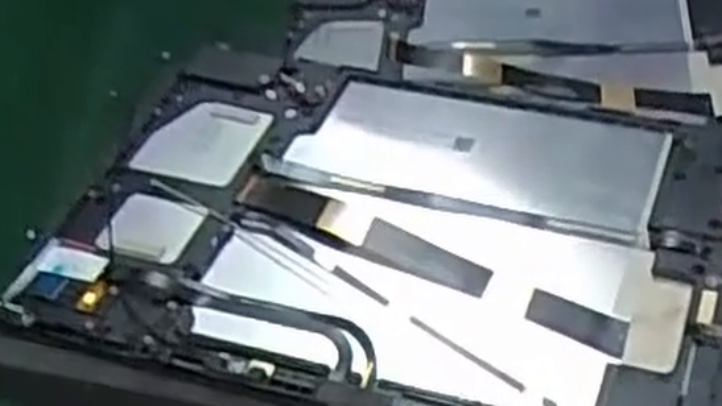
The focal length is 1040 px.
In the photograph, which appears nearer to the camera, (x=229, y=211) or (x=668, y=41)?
(x=229, y=211)

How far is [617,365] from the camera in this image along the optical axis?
1.001ft

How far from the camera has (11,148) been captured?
4.762 feet

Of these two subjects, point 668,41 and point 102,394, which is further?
point 668,41

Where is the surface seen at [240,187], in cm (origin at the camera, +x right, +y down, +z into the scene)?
(-4.2, -0.5, 38.4)

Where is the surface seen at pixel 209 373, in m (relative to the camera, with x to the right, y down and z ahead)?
(-0.046, 0.052, 0.328)

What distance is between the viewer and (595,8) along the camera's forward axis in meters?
0.502

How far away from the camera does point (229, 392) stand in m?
0.323

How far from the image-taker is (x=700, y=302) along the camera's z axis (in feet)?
1.047

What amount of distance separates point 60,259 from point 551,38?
249mm

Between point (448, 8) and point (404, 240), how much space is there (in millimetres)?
197

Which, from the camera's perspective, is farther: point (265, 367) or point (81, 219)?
point (81, 219)

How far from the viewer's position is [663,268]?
1.077ft

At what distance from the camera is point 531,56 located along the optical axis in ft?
1.596

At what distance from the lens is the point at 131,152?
408mm

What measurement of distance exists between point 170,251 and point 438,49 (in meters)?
0.187

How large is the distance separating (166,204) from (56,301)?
5.3 cm

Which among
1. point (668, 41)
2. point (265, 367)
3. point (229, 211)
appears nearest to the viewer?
point (265, 367)

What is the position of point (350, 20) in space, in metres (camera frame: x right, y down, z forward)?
(-0.005, -0.091, 0.525)

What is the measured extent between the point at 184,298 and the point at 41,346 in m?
0.045

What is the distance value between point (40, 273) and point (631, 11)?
11.67 inches

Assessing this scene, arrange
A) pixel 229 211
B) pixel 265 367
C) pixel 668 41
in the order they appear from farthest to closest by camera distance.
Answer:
pixel 668 41, pixel 229 211, pixel 265 367

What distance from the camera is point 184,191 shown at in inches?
15.17
